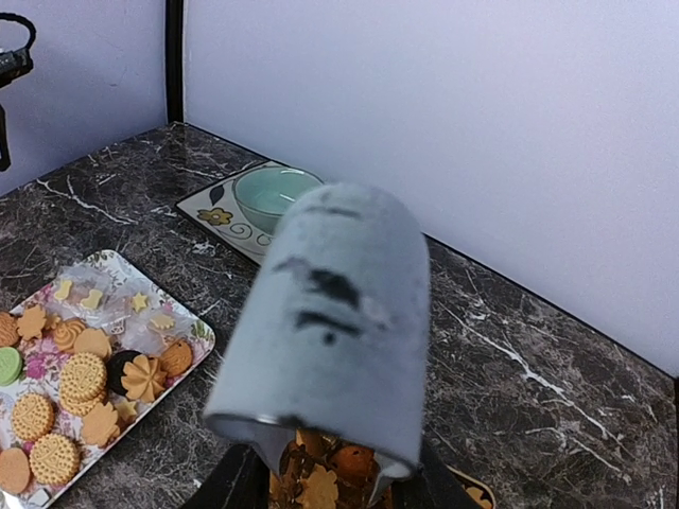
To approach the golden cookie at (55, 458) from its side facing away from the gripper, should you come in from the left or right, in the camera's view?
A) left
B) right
A
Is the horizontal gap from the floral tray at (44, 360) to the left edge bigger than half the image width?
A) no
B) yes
A
